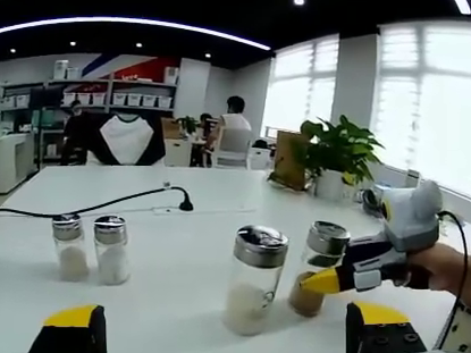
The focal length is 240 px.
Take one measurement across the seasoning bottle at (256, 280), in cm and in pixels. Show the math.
Real size ≈ 4.6 cm
Edges: (232, 277), (277, 284)
Size in the image = √((277 − 232)² + (284 − 277)²) = 46 px
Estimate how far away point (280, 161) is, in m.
1.050
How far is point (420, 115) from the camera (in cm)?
167.5
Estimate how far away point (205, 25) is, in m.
3.295
